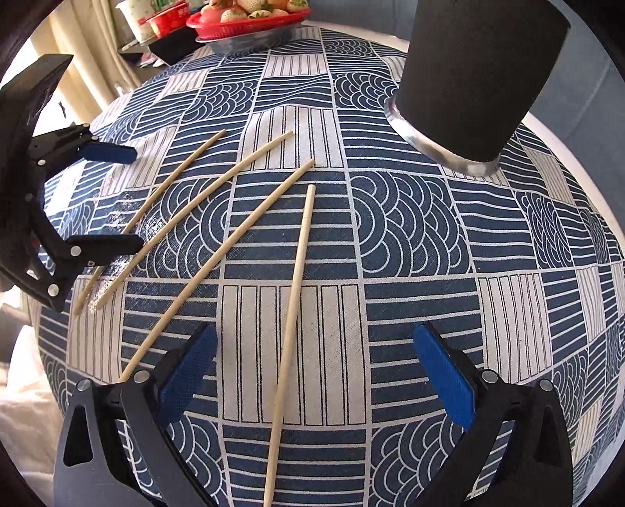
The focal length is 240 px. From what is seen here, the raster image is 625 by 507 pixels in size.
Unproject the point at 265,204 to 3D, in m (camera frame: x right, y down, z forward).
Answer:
(-0.027, -0.033, 0.138)

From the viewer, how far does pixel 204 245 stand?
133 mm

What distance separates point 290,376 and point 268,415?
24 mm

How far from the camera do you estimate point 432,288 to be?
0.120m

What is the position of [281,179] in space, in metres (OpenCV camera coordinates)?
(-0.020, -0.052, 0.148)

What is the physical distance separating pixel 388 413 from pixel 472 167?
17.8 cm

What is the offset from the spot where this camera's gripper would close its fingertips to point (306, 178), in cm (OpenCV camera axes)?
(-0.5, -8.8, 1.8)

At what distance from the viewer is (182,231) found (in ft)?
0.449

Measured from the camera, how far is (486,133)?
0.118 metres

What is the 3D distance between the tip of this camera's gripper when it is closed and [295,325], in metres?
0.017

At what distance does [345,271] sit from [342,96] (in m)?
0.167

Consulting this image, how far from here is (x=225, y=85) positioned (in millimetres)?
204

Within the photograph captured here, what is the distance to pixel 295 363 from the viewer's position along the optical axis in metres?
0.109

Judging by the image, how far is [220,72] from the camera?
0.214 metres

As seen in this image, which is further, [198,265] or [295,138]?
[295,138]

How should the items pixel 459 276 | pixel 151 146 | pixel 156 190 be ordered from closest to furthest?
pixel 459 276 < pixel 156 190 < pixel 151 146

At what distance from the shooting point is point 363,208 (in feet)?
0.454

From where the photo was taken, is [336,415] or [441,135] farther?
[441,135]

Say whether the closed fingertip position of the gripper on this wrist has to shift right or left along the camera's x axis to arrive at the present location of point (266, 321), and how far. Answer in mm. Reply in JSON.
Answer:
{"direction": "left", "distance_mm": 23}

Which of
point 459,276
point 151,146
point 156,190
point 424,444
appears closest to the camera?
point 424,444

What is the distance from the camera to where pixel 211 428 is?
0.095m

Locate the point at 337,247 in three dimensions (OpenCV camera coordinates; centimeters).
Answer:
(1.4, -0.7, 13.0)

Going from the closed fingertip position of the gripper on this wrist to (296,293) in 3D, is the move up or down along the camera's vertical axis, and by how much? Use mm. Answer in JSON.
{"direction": "up", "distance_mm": 20}

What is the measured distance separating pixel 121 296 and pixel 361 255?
6.14 inches

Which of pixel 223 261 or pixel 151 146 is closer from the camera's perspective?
pixel 223 261

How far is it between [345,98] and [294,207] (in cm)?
13.1

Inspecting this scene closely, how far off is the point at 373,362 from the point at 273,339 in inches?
1.99
